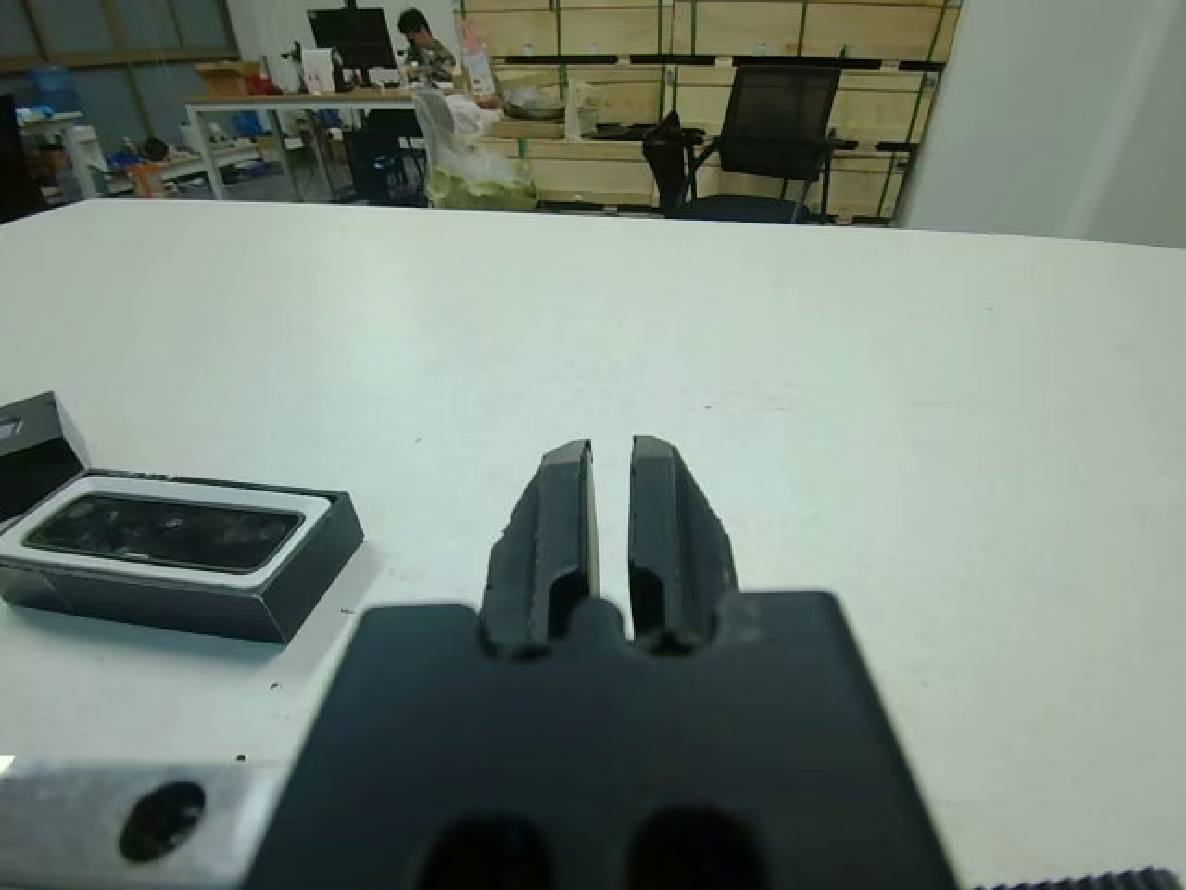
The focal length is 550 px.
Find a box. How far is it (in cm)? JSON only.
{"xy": [219, 557], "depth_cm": 16.6}
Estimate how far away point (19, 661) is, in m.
0.159
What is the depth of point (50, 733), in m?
0.142
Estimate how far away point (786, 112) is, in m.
2.106
